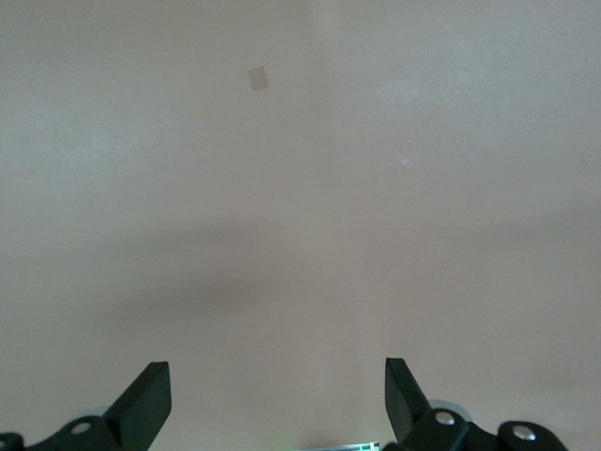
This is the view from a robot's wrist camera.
1. Can you tell if pixel <443, 412> is closer to the camera than pixel <342, 105>?
Yes.
2. what depth is pixel <196, 106> at
0.531 m.
3. What distance is there between pixel <443, 412> and pixel <342, 105>?
0.482 m.
4. Could you estimate how far pixel <88, 190> is from the camera?
0.562 m.
5. How far is pixel <341, 316> from me, looking through this camera?
0.603 m.
6. What's the distance from my viewpoint to pixel <57, 23>?
0.508 m.
7. How far does pixel <88, 190> sit from pixel <341, 316>?
0.448 m.
8. Not the pixel distance, the real one: how far is pixel <57, 23> from pixel <196, 106>?
0.220 m.
